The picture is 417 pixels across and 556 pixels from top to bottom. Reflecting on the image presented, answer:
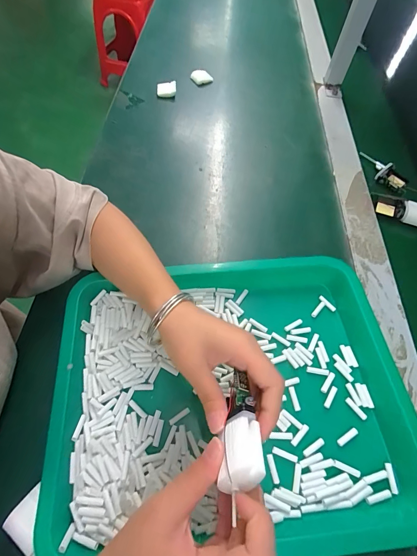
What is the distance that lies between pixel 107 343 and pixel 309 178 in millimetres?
386

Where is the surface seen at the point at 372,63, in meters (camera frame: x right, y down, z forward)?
(0.411, -0.540, 0.751)

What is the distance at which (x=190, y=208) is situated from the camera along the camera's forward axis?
43.3 cm

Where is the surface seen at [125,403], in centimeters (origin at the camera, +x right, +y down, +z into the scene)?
(-8.2, 12.4, 30.2)

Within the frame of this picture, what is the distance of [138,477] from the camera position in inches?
10.61

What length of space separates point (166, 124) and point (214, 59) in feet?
1.038

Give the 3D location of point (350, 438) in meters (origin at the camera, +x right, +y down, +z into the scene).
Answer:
(0.135, 0.152, 0.300)

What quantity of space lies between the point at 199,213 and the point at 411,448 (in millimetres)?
345

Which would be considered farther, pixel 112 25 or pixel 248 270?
pixel 112 25

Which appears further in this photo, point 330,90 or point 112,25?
point 112,25

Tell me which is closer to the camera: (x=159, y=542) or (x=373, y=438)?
(x=159, y=542)

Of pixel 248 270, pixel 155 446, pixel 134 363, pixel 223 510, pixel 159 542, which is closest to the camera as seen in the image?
pixel 159 542

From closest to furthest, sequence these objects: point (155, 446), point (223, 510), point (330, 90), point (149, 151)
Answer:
point (223, 510) < point (155, 446) < point (149, 151) < point (330, 90)

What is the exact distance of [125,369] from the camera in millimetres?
313

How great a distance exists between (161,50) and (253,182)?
496mm

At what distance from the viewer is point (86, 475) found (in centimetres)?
26.4

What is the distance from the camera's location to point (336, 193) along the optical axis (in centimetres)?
46.7

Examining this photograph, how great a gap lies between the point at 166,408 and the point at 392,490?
21.2 centimetres

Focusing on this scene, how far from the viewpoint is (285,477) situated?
0.928 ft

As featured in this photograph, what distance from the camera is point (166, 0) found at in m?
0.814

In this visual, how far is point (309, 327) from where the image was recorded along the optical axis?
1.148 ft

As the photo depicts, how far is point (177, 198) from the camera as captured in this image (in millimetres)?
442

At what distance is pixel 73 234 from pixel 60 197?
4.0 centimetres
